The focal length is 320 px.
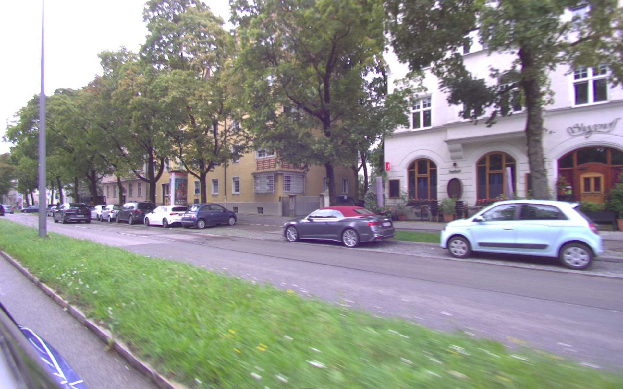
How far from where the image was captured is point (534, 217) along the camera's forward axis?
7.92 meters

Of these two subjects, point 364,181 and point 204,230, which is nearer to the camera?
point 204,230

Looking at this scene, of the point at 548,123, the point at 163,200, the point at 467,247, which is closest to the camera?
the point at 467,247

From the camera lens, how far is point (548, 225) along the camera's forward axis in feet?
24.9

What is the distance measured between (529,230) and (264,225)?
15.6 m

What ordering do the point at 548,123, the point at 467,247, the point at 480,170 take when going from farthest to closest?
the point at 480,170, the point at 548,123, the point at 467,247

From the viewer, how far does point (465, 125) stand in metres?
17.4

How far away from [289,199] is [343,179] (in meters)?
8.63

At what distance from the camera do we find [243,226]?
20879 millimetres

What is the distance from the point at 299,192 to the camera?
29.8 m

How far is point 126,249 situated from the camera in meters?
10.5

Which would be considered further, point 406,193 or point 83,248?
point 406,193

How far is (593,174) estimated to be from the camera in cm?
1448

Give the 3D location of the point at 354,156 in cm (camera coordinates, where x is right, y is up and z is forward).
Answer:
(227, 171, 1546)

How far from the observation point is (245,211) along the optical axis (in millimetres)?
30571

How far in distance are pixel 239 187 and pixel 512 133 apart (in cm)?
2273

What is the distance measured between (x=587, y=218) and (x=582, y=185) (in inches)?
389

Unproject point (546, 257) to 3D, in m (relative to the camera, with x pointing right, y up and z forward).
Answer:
(5.72, -1.49, 7.72)

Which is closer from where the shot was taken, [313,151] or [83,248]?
[83,248]

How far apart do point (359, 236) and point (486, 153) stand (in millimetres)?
10764

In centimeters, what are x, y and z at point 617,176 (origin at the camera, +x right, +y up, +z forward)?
(1349, 72, 1406)

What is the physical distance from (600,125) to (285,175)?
20511mm

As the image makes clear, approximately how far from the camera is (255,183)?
1174 inches
